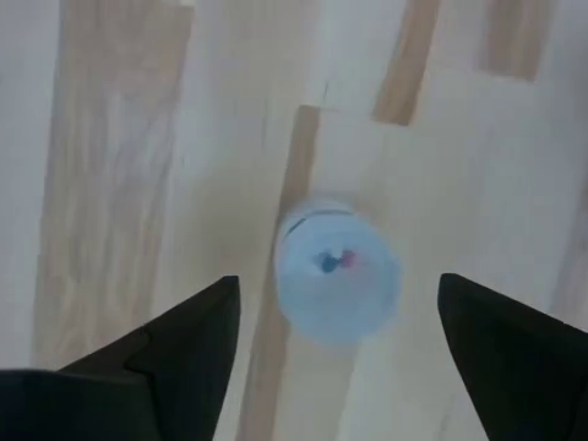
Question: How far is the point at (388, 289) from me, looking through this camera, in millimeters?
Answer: 100mm.

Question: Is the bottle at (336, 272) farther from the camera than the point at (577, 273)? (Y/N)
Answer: N.

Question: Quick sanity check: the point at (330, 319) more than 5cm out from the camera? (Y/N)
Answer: Y.

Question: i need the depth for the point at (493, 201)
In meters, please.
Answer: 0.158m.

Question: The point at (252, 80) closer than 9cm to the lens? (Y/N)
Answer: N.

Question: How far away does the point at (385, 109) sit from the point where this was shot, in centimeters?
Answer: 15.1cm.

